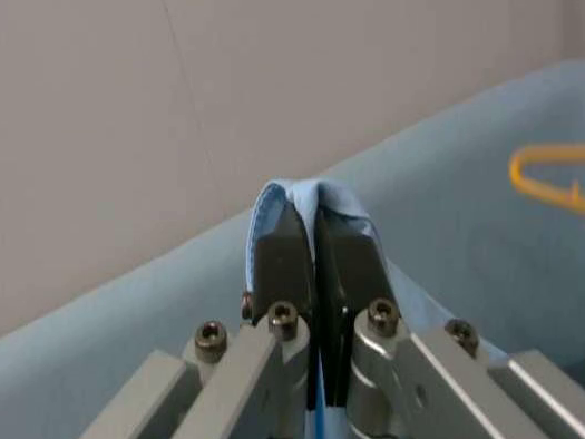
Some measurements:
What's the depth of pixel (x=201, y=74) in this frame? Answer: 55.0 cm
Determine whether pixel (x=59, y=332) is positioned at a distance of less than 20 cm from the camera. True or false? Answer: False
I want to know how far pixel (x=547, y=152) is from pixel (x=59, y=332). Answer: 76.5 cm
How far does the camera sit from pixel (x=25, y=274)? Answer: 52.8 cm
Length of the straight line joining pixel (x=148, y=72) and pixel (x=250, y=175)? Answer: 19.4 cm
